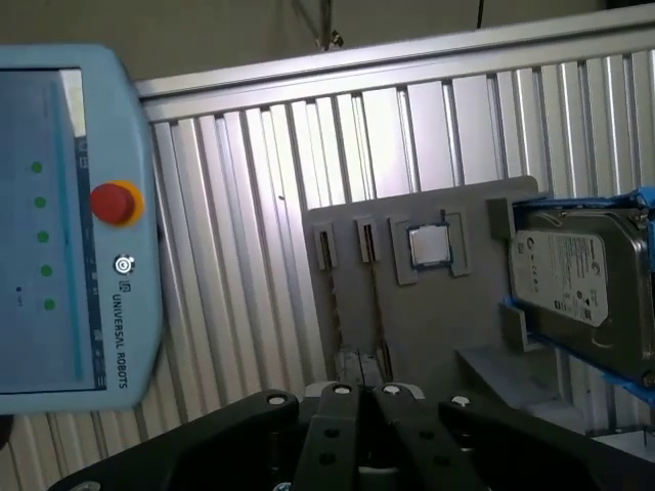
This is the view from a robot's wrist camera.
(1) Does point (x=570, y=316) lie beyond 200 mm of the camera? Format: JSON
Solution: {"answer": true}
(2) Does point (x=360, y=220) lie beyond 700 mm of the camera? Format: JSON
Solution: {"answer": false}
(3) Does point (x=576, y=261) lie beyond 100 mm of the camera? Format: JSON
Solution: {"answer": true}
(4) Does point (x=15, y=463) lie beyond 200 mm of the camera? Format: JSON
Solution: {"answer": true}
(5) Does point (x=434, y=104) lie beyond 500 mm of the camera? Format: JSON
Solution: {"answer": false}
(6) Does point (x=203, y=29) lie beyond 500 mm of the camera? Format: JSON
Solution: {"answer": true}
